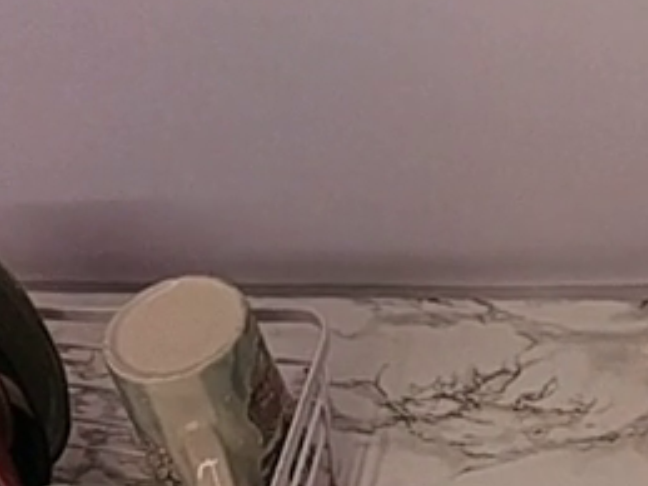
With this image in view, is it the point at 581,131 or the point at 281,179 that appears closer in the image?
the point at 581,131

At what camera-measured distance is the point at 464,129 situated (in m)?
0.55

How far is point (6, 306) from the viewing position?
0.47 metres

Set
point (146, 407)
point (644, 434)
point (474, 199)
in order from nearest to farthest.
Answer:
point (146, 407) < point (644, 434) < point (474, 199)

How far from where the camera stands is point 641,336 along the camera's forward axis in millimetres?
541

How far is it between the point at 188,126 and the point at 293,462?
0.911 ft

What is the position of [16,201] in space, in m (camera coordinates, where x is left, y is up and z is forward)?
(0.265, 0.034, 0.710)

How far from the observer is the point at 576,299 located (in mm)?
583

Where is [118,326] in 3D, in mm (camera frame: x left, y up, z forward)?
(102, -41, 419)

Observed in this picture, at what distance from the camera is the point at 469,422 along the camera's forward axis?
0.53 metres

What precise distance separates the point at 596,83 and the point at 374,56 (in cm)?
14.0

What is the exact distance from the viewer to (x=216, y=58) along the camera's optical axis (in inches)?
22.35

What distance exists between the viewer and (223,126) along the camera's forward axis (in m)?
0.60

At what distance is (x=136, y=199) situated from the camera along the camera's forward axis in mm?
668

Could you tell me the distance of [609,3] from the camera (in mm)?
469

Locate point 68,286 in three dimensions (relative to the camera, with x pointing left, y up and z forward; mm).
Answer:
(225, -38, 739)

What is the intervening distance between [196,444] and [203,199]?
0.932ft

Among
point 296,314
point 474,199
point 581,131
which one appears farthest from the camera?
point 296,314

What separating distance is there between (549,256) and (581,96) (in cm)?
13.4

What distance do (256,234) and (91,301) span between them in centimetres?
16.1

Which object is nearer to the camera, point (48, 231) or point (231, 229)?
point (231, 229)

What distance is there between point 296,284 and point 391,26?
0.23m
